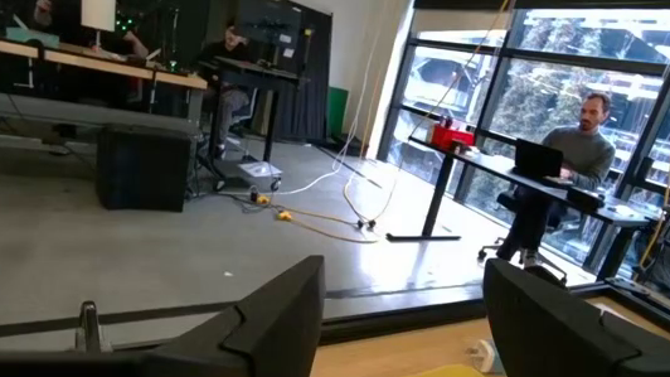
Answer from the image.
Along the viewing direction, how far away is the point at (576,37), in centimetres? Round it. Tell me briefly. Relative to the camera, the point at (576,37) sits at a depth of 327 centimetres.
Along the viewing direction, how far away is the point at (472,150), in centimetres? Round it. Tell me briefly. Relative to the camera, the point at (472,150) sits at a depth of 267 centimetres.
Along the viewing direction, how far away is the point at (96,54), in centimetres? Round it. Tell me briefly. Relative to the camera, the point at (96,54) sits at a depth of 241 centimetres.
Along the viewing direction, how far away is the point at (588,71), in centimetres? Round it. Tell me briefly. Relative to the camera, the point at (588,71) sits at a depth of 316 centimetres.
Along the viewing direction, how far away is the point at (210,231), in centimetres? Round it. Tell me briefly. Relative to the camera, the point at (210,231) sits at a depth of 248 centimetres.
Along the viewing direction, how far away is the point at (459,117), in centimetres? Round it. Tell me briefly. Relative to the camera, the point at (459,117) sits at a depth of 425 centimetres.
